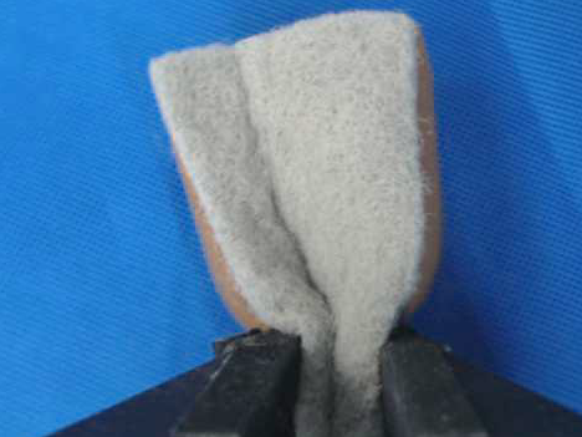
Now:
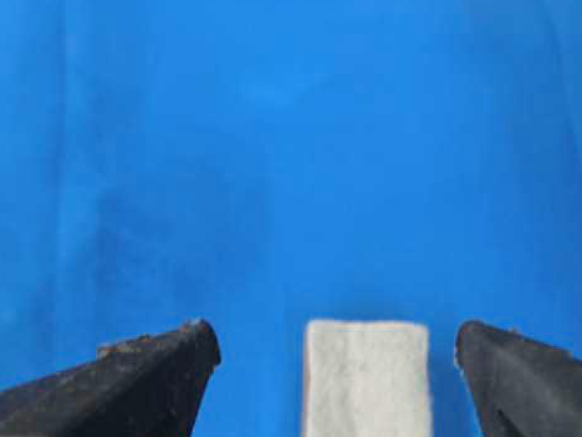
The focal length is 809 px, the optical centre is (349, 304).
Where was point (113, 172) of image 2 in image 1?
out of view
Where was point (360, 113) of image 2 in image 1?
out of view
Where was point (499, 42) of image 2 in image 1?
out of view
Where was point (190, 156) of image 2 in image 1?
out of view
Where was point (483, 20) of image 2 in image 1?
out of view
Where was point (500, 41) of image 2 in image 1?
out of view
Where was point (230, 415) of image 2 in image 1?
out of view
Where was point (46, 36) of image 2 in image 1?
out of view
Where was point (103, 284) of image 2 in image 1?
out of view
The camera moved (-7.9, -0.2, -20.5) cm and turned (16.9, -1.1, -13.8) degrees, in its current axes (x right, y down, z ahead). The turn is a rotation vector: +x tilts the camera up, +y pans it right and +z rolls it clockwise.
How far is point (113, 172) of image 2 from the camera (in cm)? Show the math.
Same point in image 1: out of view, so can't triangulate
Estimated depth ≈ 42.9 cm
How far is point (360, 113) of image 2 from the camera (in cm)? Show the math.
Same point in image 1: out of view, so can't triangulate
Estimated depth ≈ 45.3 cm
